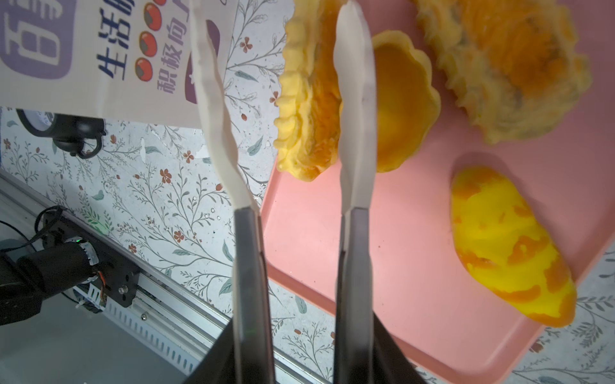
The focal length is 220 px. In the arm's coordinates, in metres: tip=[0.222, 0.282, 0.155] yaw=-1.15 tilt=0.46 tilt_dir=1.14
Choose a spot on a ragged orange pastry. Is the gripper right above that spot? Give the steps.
Ragged orange pastry: pixel (503, 44)
Going straight down, the gripper lands at: (344, 222)
Error right in the image ≈ 0.102 m
Error up in the image ≈ 0.128 m
Image right, in the arm's axes = (cos(yaw), sin(yaw)) = (cos(-1.15), sin(-1.15)) = (0.408, -0.913)
Image up, in the arm's axes = (-sin(yaw), cos(yaw)) = (0.913, 0.408)
Move = error right * image right + error up * image up = 0.102 * (0.408, -0.913) + 0.128 * (0.913, 0.408) = (0.158, -0.041) m
Goal = tip + move = (0.222, 0.282) + (0.158, -0.041) = (0.380, 0.241) m
Distance to move = sqrt(0.158^2 + (-0.041)^2) = 0.163 m
Lined up (within 0.02 m)? 0.163 >= 0.02, so no
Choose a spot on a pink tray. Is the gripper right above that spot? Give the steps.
Pink tray: pixel (464, 335)
Going straight down, the gripper lands at: (344, 222)
Error right in the image ≈ 0.116 m
Error up in the image ≈ -0.096 m
Image right, in the arm's axes = (cos(yaw), sin(yaw)) = (cos(-1.15), sin(-1.15)) = (0.408, -0.913)
Image up, in the arm's axes = (-sin(yaw), cos(yaw)) = (0.913, 0.408)
Move = error right * image right + error up * image up = 0.116 * (0.408, -0.913) + (-0.096) * (0.913, 0.408) = (-0.040, -0.145) m
Goal = tip + move = (0.222, 0.282) + (-0.040, -0.145) = (0.182, 0.137) m
Distance to move = sqrt((-0.040)^2 + (-0.145)^2) = 0.150 m
Lined up (within 0.02 m)? 0.150 >= 0.02, so no
